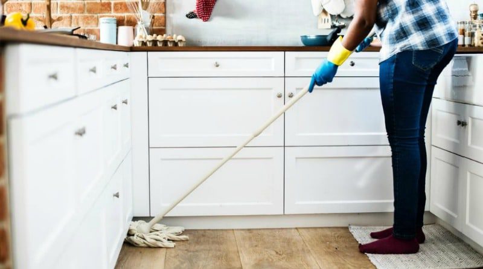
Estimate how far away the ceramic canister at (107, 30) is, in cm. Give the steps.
Opposite edges: (107, 17), (107, 43)
Real size ≈ 14.4 cm
Size in the image = 43 - 17 = 26 px
Focal length ≈ 570 px
Distance from the camera = focal length × real size / size in the image = 570 × 14.4 / 26 = 315.7 cm
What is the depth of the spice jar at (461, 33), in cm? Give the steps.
Opposite edges: (461, 21), (461, 45)
Real size ≈ 13.2 cm
Size in the image = 45 - 21 = 24 px
Distance from the camera = focal length × real size / size in the image = 570 × 13.2 / 24 = 313.5 cm
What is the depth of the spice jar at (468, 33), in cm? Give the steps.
Opposite edges: (470, 20), (468, 46)
Real size ≈ 13.3 cm
Size in the image = √((470 - 468)² + (46 - 20)²) = 26 px
Distance from the camera = focal length × real size / size in the image = 570 × 13.3 / 26 = 291.6 cm
